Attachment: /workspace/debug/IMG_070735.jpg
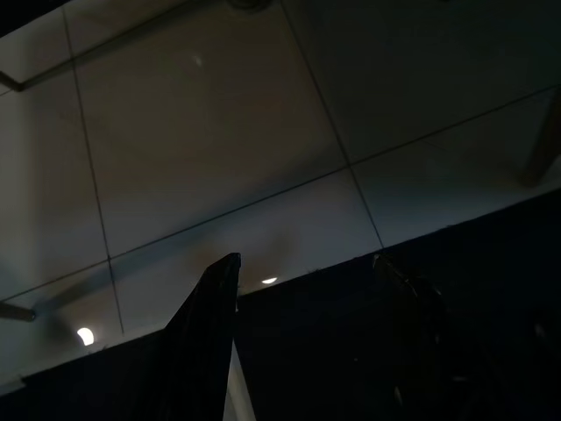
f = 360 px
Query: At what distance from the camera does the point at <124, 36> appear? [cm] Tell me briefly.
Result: The scene depth at the point at <124, 36> is 85.0 centimeters.
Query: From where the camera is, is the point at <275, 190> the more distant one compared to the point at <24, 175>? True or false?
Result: false
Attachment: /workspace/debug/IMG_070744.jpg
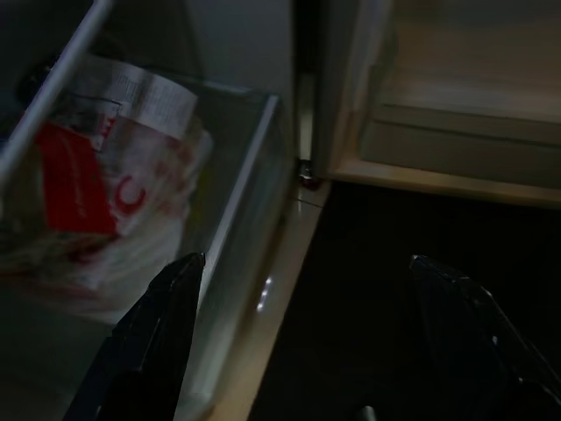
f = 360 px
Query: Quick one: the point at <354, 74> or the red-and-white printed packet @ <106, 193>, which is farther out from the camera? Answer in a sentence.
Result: Depth comparison of the red-and-white printed packet @ <106, 193> and the point at <354, 74>: the farther is the point at <354, 74>.
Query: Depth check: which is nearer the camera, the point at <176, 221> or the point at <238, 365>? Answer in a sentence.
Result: Of the point at <238, 365> and the point at <176, 221>, the one nearer the lens is the point at <176, 221>.
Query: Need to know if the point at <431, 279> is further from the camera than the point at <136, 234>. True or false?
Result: false
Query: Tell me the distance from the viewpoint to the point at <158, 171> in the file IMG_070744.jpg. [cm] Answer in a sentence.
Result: Along the camera's viewing axis, the point at <158, 171> in the file IMG_070744.jpg is 30.8 centimeters out.
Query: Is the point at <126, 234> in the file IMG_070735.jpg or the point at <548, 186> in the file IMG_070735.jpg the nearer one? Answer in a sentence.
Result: Between the point at <126, 234> in the file IMG_070735.jpg and the point at <548, 186> in the file IMG_070735.jpg, the one more in the foreground is the point at <548, 186> in the file IMG_070735.jpg.
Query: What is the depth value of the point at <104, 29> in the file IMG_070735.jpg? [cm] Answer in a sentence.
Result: The point at <104, 29> in the file IMG_070735.jpg lies at roughly 86.4 centimeters from the camera.
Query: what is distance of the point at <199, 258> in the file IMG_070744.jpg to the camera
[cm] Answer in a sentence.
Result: From the lens, the point at <199, 258> in the file IMG_070744.jpg is about 10.5 centimeters away.
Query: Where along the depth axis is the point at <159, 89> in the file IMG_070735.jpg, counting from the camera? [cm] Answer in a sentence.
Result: The range from the camera to the point at <159, 89> in the file IMG_070735.jpg is 81.0 centimeters.
